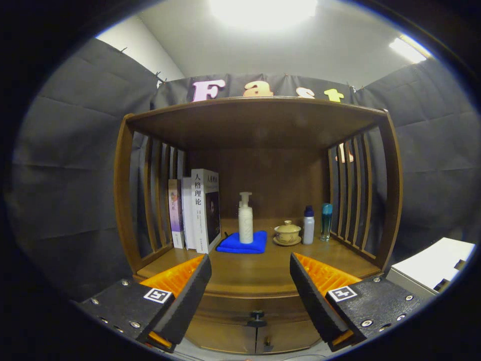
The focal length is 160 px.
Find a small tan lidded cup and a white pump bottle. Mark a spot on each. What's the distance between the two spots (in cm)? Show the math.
Small tan lidded cup: at (287, 233), depth ≈ 45.5 cm
White pump bottle: at (245, 223), depth ≈ 47.5 cm
Offset in the image plane ≈ 12.8 cm
Depth offset = 47.5 − 45.5 = 2.0 cm
Straight-line distance = √(offset in the image plane² + depth offset²) = √(12.8² + 2.0²) = 13.0 cm
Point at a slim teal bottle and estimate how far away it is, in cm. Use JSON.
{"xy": [326, 221], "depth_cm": 48.6}
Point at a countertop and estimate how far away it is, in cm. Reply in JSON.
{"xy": [249, 273], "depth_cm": 31.6}
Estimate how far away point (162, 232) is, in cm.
39.1
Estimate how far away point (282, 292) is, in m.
0.238
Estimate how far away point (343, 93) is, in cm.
108.5
